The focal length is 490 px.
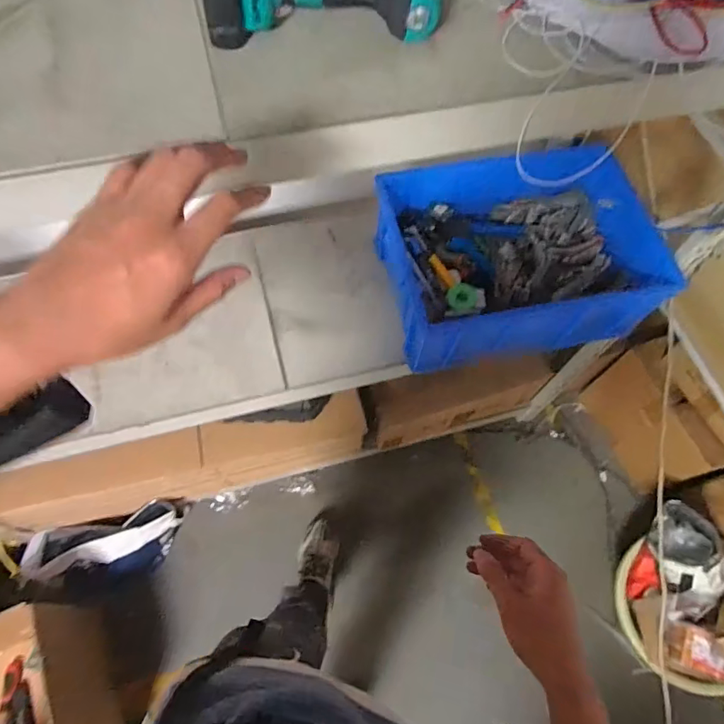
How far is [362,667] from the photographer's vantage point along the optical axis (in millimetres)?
1370

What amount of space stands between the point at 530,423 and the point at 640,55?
1.26 m

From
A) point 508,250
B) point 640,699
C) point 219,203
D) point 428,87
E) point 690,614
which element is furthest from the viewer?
point 640,699

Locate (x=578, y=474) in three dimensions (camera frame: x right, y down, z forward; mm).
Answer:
(681, 356, 1559)

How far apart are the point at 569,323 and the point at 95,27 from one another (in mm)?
818

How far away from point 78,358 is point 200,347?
27.59 inches

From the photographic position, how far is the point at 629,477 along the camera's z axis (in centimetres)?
152.3

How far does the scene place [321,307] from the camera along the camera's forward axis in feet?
3.34

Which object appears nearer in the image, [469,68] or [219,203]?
[219,203]

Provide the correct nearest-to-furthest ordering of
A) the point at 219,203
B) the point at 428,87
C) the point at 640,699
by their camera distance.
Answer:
the point at 219,203 < the point at 428,87 < the point at 640,699

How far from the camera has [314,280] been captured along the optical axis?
1.04 metres

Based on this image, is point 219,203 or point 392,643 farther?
point 392,643

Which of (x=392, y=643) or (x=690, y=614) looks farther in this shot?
(x=392, y=643)

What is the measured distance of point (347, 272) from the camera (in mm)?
1052

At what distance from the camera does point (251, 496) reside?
1.45m

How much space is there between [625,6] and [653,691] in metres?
1.58

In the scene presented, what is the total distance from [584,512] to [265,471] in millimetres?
993

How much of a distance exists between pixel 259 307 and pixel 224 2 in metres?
0.59

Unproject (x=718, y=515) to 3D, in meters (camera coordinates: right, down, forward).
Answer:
(0.958, 0.414, 1.333)

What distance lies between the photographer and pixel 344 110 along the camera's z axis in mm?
447

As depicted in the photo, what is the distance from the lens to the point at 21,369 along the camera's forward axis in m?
0.25

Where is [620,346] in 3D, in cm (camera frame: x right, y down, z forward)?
(76.3, -4.4, 146.9)

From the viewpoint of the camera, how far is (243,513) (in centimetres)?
145.1
